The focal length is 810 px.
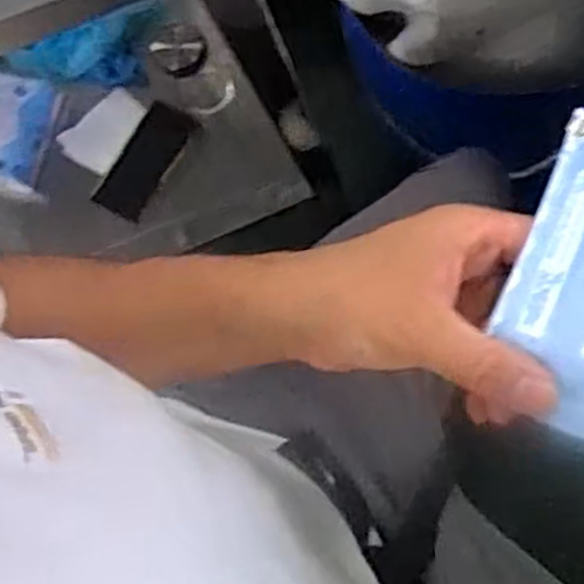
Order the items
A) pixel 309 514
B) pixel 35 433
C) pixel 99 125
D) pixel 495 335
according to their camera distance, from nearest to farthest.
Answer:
pixel 35 433
pixel 495 335
pixel 309 514
pixel 99 125

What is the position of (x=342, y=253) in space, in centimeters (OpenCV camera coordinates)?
(2.4, -1.9, 38.0)

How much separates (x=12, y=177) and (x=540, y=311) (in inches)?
33.97

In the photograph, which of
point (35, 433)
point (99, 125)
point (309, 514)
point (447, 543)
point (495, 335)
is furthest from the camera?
point (99, 125)

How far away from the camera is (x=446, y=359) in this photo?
0.343 meters

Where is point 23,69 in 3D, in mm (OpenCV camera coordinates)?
(-346, -294, 1093)

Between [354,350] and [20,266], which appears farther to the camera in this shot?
[20,266]

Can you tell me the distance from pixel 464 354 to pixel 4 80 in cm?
88.3

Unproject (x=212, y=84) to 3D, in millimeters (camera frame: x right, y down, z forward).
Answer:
(-107, -284, 1105)

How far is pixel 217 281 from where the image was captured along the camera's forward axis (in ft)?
1.310

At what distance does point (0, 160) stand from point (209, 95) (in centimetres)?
26.8

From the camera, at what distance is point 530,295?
347 millimetres

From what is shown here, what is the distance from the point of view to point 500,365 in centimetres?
33.8

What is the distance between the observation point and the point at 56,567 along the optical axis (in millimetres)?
271

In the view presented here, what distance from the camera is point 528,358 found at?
33.9cm

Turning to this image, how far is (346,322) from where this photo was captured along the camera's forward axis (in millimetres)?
360

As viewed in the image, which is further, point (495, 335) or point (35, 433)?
point (495, 335)

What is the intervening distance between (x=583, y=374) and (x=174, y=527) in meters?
0.173

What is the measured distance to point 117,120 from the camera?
1.095m

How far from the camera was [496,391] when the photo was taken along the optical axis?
0.342 m

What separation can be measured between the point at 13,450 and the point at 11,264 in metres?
0.218

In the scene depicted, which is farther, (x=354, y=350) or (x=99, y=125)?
(x=99, y=125)

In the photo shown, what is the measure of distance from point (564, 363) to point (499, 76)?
2.441 ft
